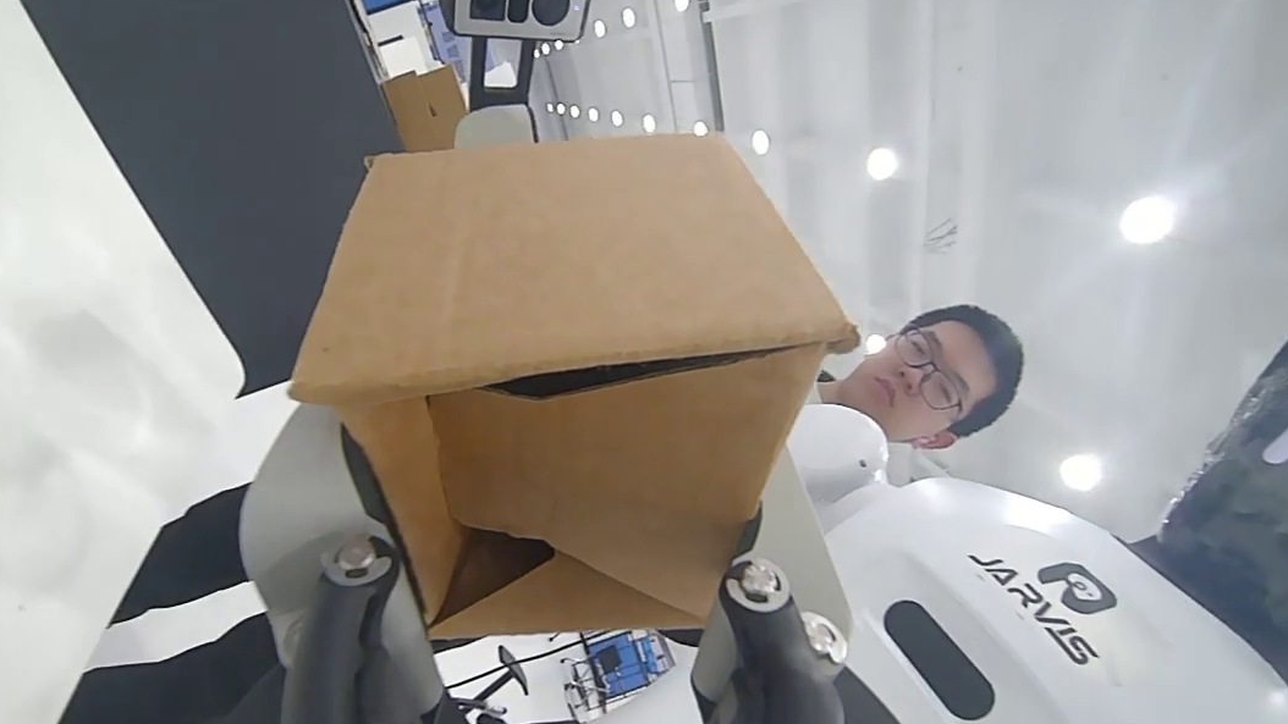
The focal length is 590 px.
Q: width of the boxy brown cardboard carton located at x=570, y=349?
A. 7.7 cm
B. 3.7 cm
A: A
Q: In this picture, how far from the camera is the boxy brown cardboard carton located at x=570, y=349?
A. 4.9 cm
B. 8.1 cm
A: B
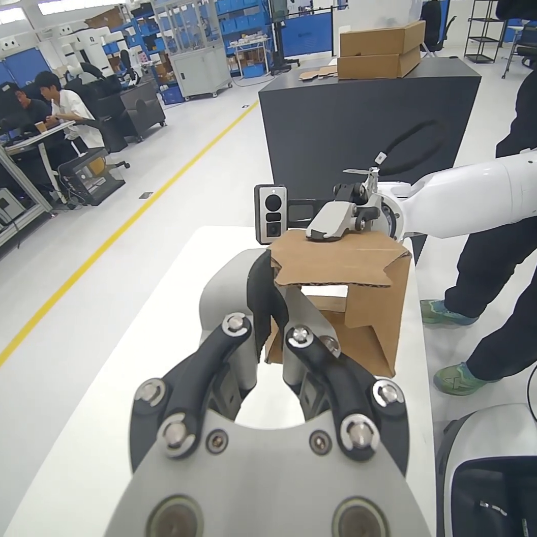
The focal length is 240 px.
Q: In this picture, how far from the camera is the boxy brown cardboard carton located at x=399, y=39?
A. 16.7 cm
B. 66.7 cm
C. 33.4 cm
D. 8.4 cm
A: B
